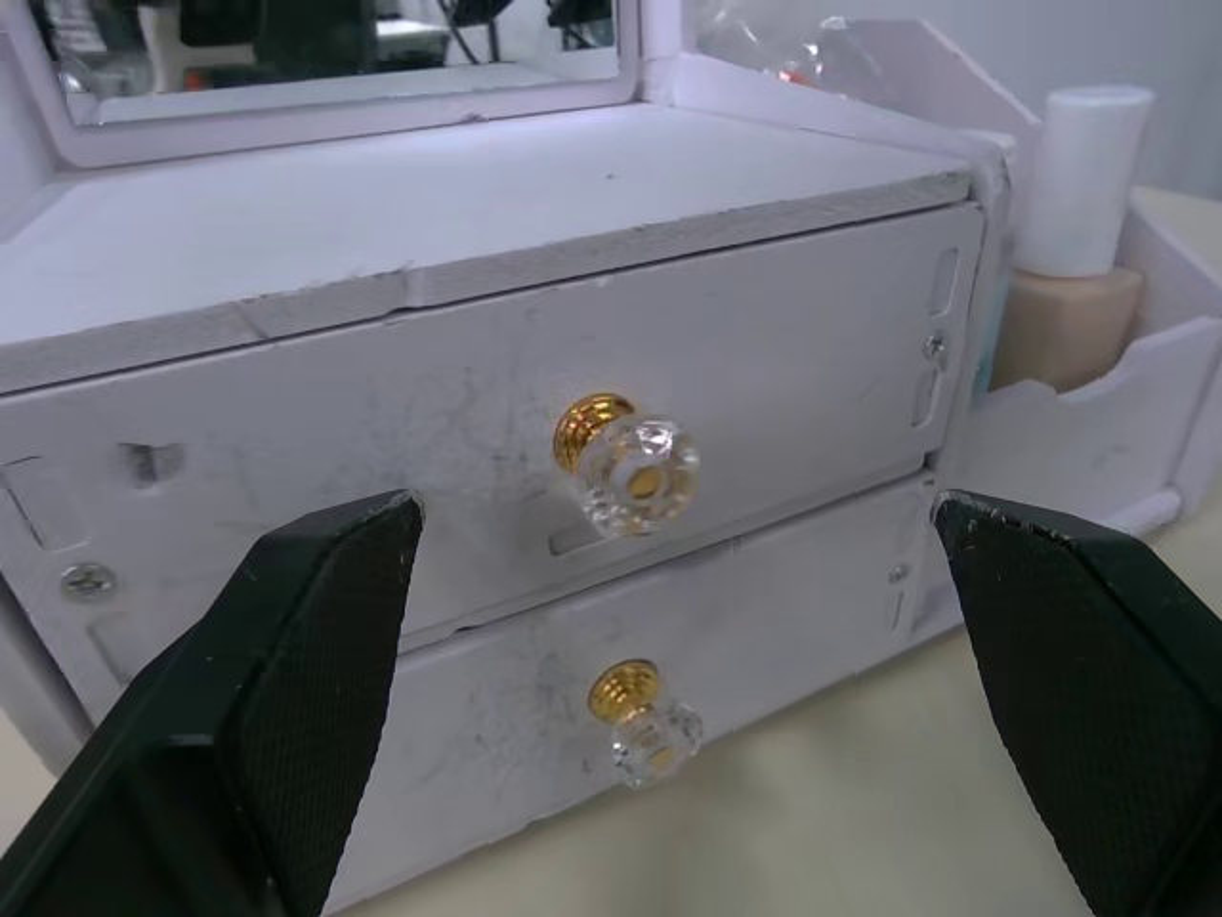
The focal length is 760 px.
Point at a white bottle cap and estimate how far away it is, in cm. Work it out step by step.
Pixel: (1093, 134)
Endpoints: (1058, 275), (1104, 86)
Apparent size = √((1104 − 1058)² + (275 − 86)²) = 195 px
Real size ≈ 5.2 cm
Depth = focal length × real size / apparent size = 760 × 5.2 / 195 = 20.3 cm
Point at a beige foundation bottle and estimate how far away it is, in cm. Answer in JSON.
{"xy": [1072, 306], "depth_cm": 19.8}
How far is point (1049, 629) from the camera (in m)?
0.076
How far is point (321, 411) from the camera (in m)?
0.095
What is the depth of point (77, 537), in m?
0.092
